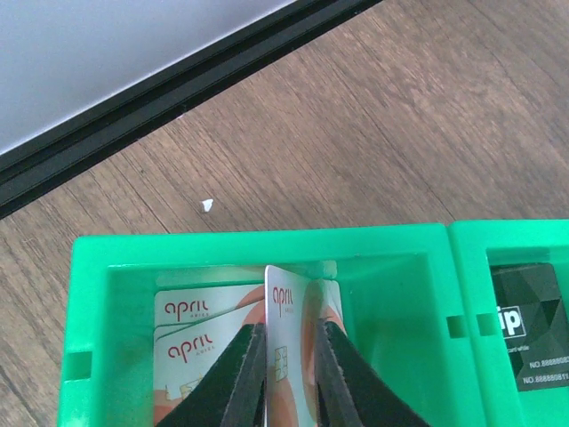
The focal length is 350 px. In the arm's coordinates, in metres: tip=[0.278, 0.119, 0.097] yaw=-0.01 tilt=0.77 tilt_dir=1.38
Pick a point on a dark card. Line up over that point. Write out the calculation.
Dark card: pixel (532, 313)
Spot straight below the gripper: (289, 343)
Offset right in the image ≈ 0.141 m
Offset up in the image ≈ 0.010 m
Image right, in the arm's axes = (cos(yaw), sin(yaw)) = (cos(-0.01), sin(-0.01)) = (1.000, -0.010)
Image up, in the arm's axes = (-sin(yaw), cos(yaw)) = (0.010, 1.000)
Move = offset right · image right + offset up · image up = 0.141 · (1.000, -0.010) + 0.010 · (0.010, 1.000) = (0.141, 0.009) m
Goal = tip + move = (0.278, 0.119) + (0.141, 0.009) = (0.419, 0.128) m
Distance to move = √(0.141² + 0.009²) = 0.141 m
Lined up already (within 0.02 m)? 0.141 ≥ 0.02, so no
